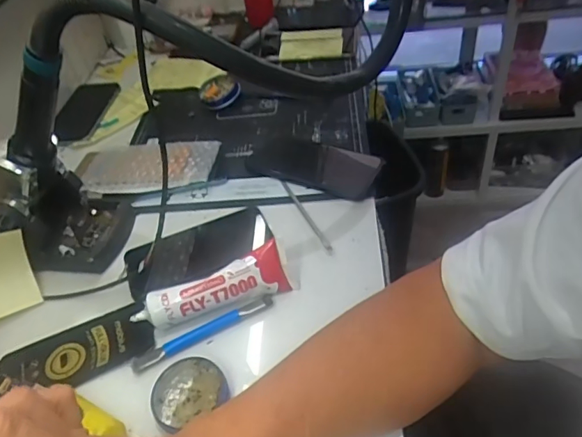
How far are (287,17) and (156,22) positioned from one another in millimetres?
979

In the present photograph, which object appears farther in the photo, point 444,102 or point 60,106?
point 444,102

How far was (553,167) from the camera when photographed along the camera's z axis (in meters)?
1.618

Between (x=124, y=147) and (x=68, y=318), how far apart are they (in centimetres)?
27.9

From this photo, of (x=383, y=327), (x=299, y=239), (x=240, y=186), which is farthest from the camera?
(x=240, y=186)

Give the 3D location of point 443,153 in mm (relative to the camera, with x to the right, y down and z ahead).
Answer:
(480, -205, 1523)

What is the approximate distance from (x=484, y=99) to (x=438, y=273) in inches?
50.56

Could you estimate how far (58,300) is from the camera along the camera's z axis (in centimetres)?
51.1

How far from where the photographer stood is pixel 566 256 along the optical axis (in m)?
0.303

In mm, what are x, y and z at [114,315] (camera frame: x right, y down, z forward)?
(-178, 98, 489)

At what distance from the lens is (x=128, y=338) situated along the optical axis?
46.3 cm

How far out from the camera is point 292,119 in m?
0.714

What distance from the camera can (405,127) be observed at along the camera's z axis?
144.0 centimetres

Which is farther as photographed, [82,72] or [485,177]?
[485,177]

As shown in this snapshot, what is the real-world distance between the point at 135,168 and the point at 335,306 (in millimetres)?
321

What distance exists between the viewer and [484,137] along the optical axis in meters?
1.544

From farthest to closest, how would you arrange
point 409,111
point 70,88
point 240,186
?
point 409,111
point 70,88
point 240,186

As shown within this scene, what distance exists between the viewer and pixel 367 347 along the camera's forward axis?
340 millimetres

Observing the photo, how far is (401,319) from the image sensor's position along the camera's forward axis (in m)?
0.362

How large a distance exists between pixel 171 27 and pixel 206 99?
433mm

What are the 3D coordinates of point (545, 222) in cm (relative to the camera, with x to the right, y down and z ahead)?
(16.6, 0.3, 31.6)

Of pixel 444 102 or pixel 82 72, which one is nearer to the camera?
pixel 82 72

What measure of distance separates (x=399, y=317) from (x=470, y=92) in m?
1.347
